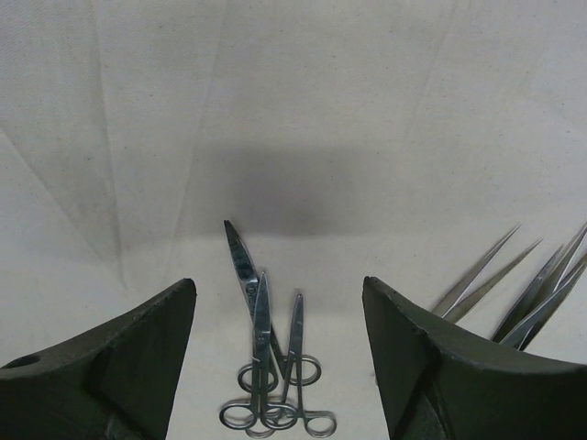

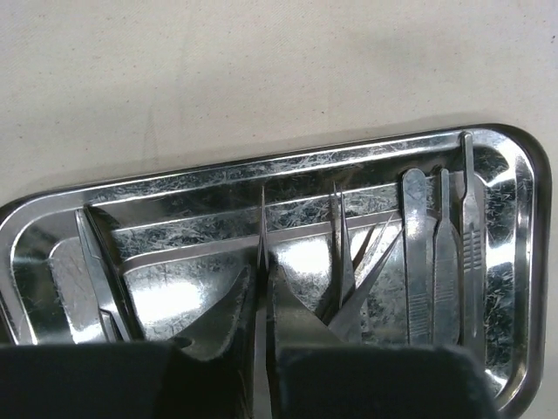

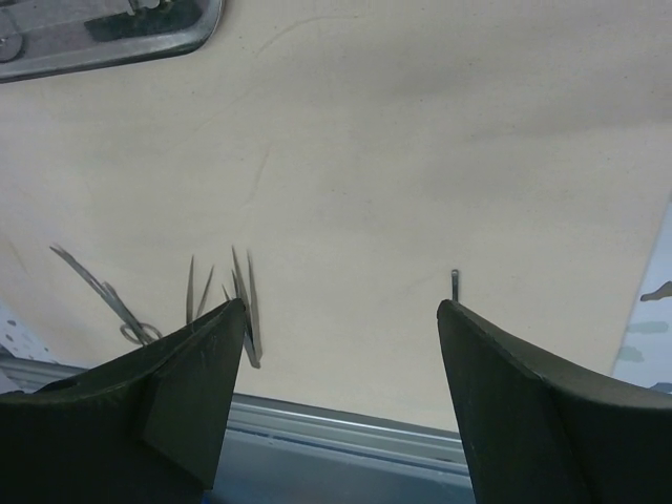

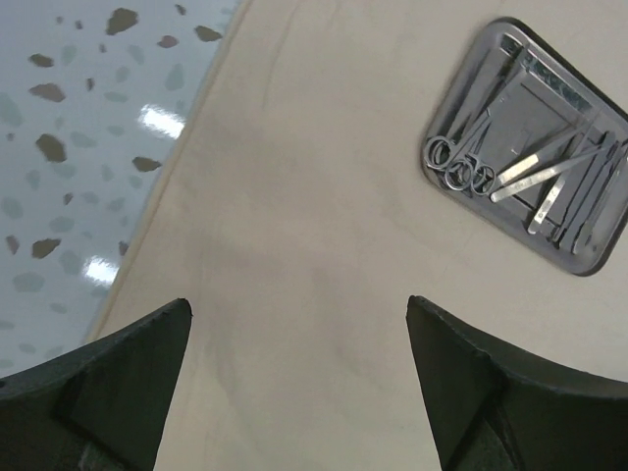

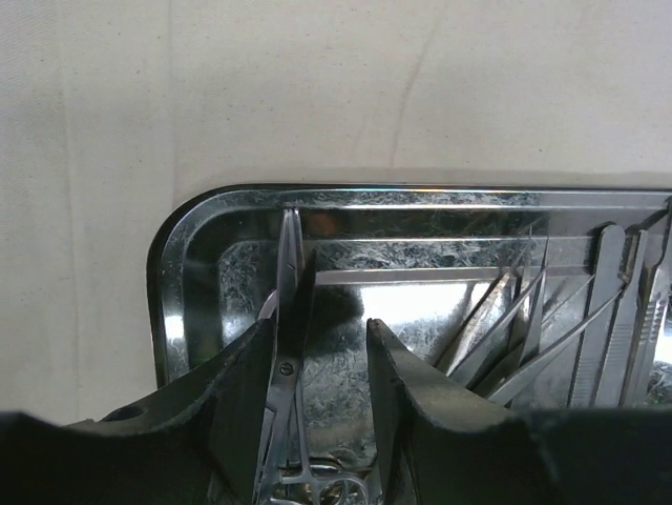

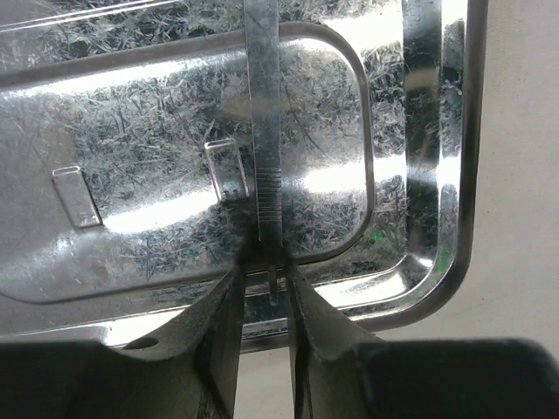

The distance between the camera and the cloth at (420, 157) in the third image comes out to 21.2 cm.
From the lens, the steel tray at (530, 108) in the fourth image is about 35.8 cm away.
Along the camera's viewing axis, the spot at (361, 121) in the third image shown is 20.8 cm out.
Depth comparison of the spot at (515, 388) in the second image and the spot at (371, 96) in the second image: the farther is the spot at (515, 388) in the second image.
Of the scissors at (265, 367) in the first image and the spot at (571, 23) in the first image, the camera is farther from the scissors at (265, 367) in the first image.
